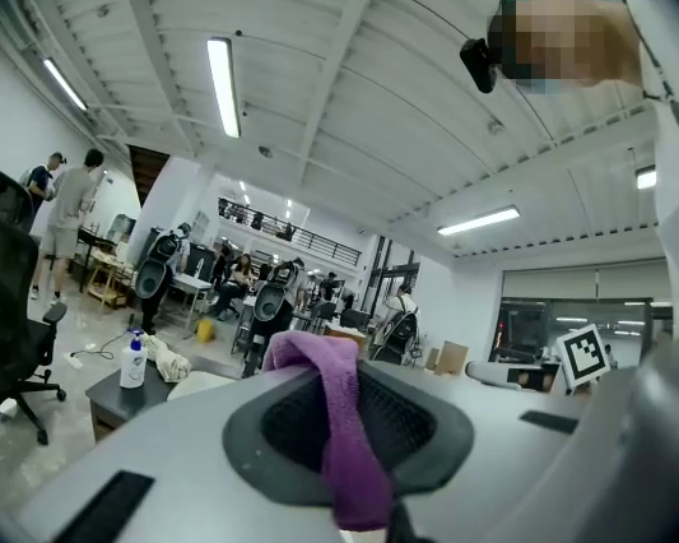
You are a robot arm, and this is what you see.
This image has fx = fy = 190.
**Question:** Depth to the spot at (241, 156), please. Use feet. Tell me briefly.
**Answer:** 9 feet.

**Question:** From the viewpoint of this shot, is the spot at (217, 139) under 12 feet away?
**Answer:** Yes

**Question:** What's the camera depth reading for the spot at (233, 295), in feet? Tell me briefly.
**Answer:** Roughly 10 feet from the viewpoint.

